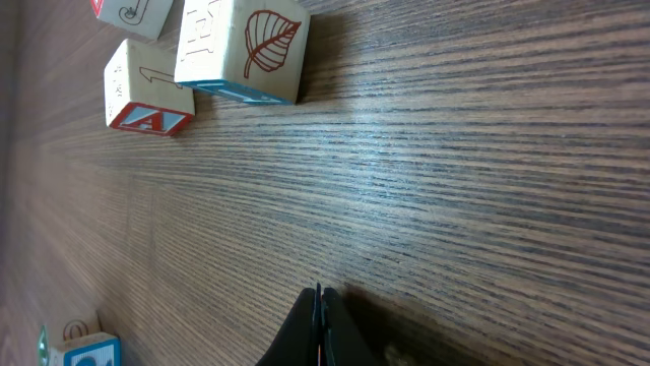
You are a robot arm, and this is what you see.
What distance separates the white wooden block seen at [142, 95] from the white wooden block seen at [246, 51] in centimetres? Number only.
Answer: 7
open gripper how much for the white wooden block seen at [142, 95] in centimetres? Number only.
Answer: 4
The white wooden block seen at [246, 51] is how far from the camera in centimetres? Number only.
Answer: 9
